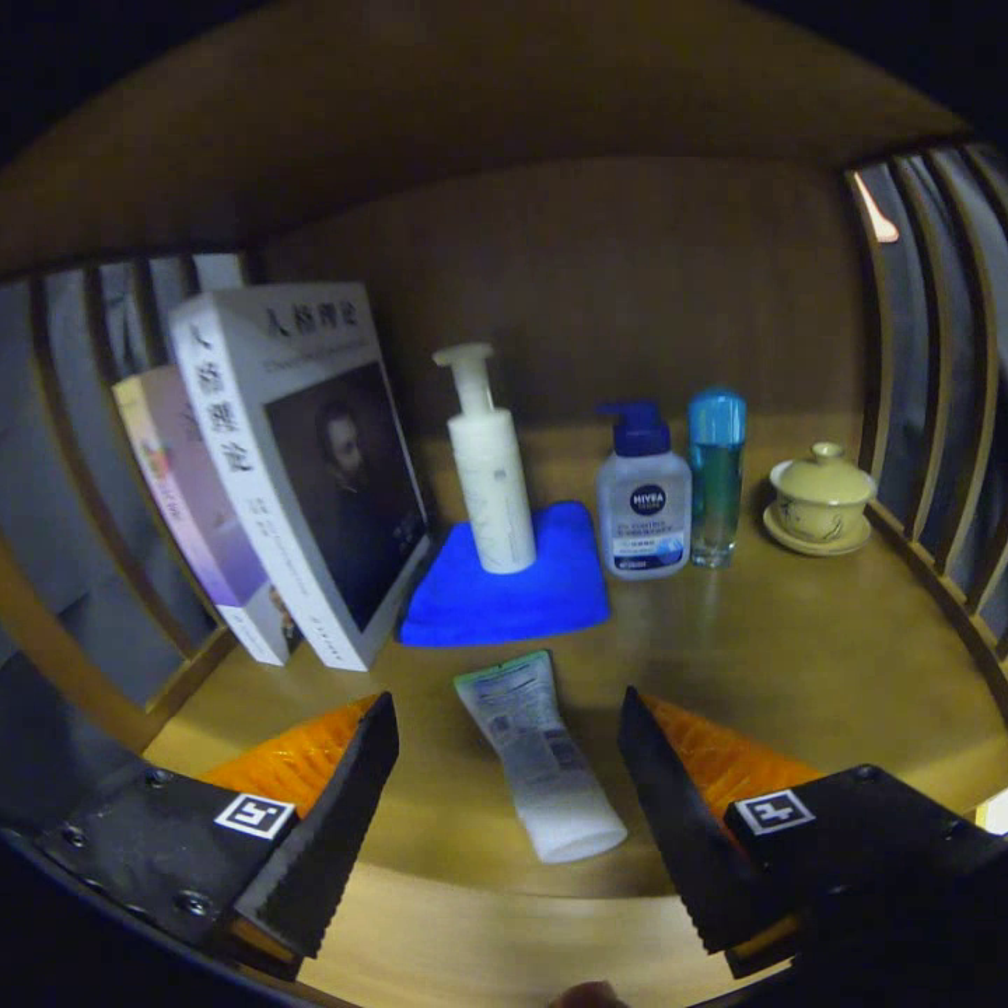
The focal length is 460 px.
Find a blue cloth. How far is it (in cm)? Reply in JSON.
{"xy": [476, 606], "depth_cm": 29.0}
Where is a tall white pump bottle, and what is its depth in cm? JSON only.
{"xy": [482, 431], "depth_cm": 28.5}
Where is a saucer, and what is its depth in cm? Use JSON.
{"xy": [849, 543], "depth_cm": 28.1}
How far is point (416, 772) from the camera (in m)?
0.203
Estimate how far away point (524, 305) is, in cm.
32.9
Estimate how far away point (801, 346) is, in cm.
29.9
